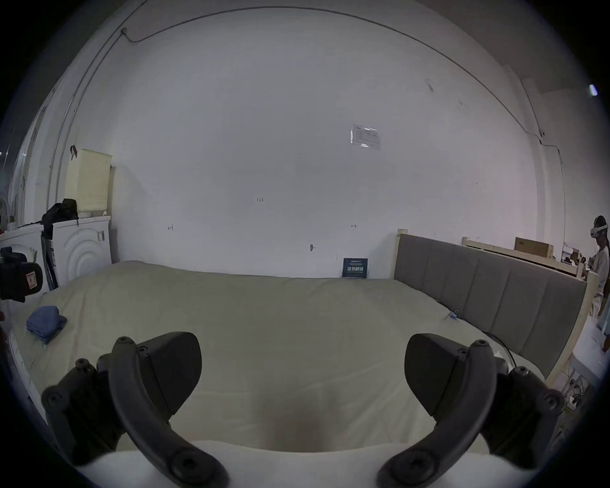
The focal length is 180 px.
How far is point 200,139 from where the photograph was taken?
38.07 inches

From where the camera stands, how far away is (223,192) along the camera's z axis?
3.438 feet

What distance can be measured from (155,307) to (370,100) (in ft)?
5.825

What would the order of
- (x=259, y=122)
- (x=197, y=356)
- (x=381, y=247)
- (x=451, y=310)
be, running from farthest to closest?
(x=381, y=247) > (x=259, y=122) > (x=451, y=310) > (x=197, y=356)

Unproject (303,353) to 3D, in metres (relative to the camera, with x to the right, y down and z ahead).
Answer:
(-0.004, 0.299, 0.449)

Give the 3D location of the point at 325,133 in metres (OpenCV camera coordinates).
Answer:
(0.131, -0.720, 1.061)

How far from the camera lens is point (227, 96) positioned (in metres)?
0.930

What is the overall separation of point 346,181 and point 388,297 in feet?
2.442

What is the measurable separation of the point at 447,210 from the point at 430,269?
0.844 m

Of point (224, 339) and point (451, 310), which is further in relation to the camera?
point (451, 310)

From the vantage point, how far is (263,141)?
1026 mm

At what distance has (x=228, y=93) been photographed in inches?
36.48

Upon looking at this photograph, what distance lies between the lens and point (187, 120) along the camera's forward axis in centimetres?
92.2

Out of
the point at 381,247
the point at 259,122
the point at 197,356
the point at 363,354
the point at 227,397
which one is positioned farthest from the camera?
the point at 381,247

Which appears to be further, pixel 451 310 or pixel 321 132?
pixel 321 132

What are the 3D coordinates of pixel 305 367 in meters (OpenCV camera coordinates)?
(0.000, 0.308, 0.395)

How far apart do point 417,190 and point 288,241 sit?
1.023 metres

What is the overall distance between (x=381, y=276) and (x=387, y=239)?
0.272 meters

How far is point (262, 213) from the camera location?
1.097m

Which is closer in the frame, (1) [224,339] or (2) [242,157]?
(1) [224,339]

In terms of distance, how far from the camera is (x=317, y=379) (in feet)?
1.165

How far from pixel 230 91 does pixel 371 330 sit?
5.213ft

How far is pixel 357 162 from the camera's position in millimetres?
1113
